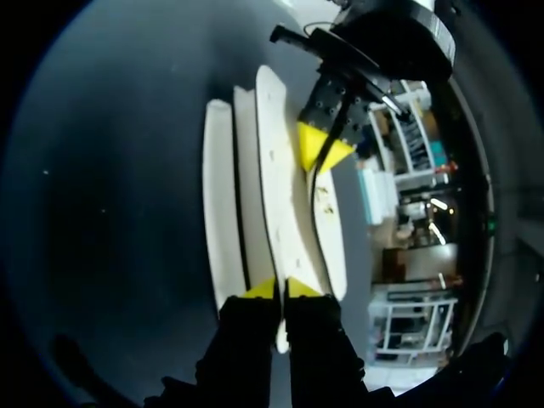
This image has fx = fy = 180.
<question>What's the additional depth of the spot at pixel column 382, row 226 compared with the spot at pixel column 386, row 299? A rough figure will do.</question>
<answer>1.1 metres</answer>
<question>how far away is the spot at pixel column 372, row 95 from the camera in this shot
A rough figure will do.</question>
<answer>0.1 metres</answer>
<question>What's the as-the-crow-flies distance from the spot at pixel column 372, row 95 to the spot at pixel column 382, row 226? A rough figure will do.</question>
<answer>4.0 metres</answer>
<question>which of the spot at pixel column 195, row 134 and the spot at pixel column 395, row 240 does the camera see from farther away</question>
<answer>The spot at pixel column 395, row 240</answer>
<question>please estimate depth for the spot at pixel column 420, row 229
A rough figure will do.</question>
<answer>2.9 metres</answer>
<question>Between the spot at pixel column 395, row 240 and the spot at pixel column 386, row 299, how far is it? A rough figure will do.</question>
<answer>1.5 metres</answer>
<question>how far away is the spot at pixel column 420, row 229 from the spot at pixel column 218, row 285
A rough figure will do.</question>
<answer>4.1 metres</answer>
